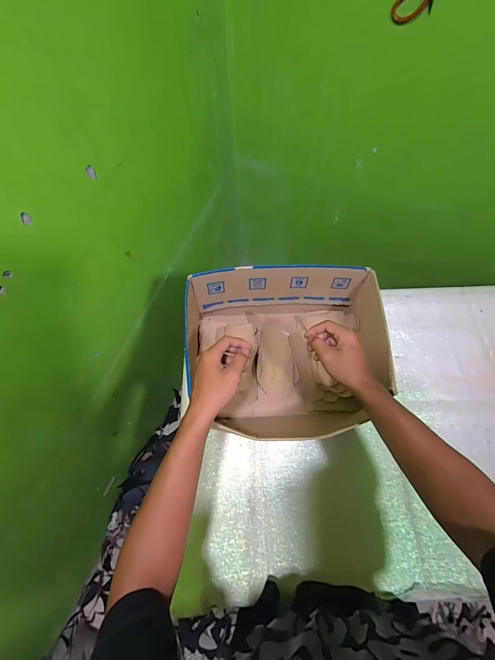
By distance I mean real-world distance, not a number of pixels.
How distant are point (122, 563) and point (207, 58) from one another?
1.054 m

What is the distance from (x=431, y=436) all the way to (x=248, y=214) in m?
1.190

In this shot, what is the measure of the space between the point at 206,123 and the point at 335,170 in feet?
1.567

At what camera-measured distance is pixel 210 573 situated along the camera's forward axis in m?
0.521

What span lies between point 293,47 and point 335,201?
488 millimetres

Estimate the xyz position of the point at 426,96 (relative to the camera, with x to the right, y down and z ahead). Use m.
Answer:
(0.476, -0.621, 0.794)

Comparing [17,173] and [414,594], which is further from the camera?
[414,594]

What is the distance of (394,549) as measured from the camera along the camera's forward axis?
1.769 feet

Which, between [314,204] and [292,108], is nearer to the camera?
[292,108]

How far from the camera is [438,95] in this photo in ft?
2.560

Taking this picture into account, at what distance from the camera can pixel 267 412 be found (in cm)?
62.1

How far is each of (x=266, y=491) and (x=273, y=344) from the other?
293 millimetres

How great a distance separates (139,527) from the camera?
0.333 m

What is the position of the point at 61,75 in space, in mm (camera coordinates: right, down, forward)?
(-276, -378, 444)

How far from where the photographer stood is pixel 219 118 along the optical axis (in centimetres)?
94.8

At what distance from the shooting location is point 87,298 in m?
0.646

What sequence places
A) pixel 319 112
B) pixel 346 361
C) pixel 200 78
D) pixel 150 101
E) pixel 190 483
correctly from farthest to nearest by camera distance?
1. pixel 319 112
2. pixel 200 78
3. pixel 150 101
4. pixel 346 361
5. pixel 190 483

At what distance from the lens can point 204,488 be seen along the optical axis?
0.572 m

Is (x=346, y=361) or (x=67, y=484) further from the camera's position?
(x=67, y=484)

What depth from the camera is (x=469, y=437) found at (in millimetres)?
603

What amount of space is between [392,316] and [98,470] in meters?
0.972

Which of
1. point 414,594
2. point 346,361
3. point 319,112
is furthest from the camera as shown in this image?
point 319,112

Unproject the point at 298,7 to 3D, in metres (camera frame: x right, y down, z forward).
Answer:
(0.129, -0.819, 0.759)
